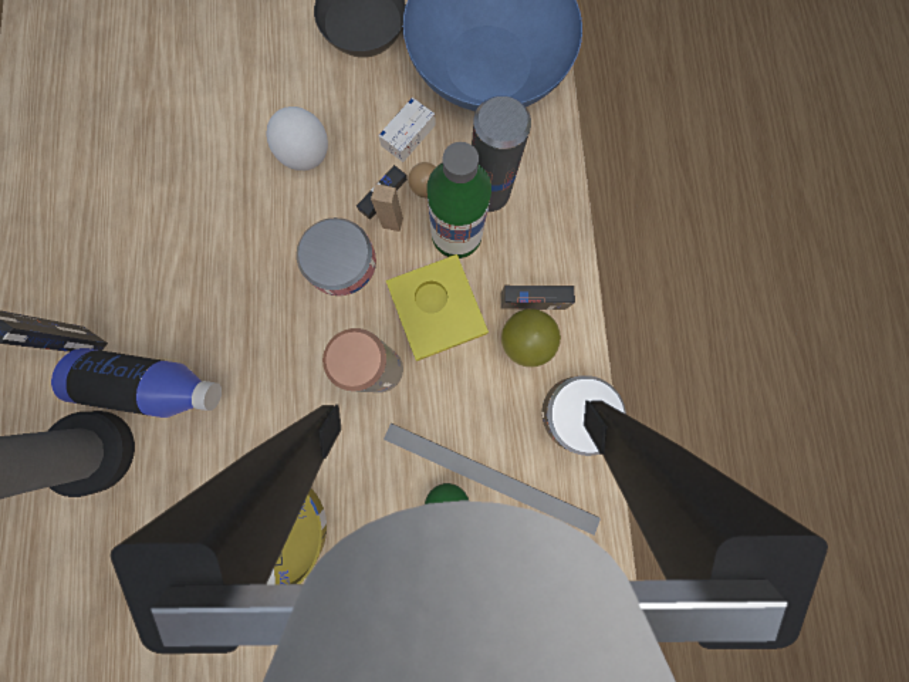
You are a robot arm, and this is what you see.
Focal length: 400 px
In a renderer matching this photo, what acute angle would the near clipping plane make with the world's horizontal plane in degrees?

8 degrees

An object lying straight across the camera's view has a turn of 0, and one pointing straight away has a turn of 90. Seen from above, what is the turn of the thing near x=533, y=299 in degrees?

0 degrees

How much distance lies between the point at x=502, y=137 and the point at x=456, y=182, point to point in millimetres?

66 millimetres

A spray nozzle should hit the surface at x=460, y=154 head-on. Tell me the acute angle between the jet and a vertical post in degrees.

0 degrees

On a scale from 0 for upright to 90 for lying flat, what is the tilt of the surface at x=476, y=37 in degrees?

90 degrees

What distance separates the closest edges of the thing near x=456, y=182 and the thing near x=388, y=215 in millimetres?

37 millimetres

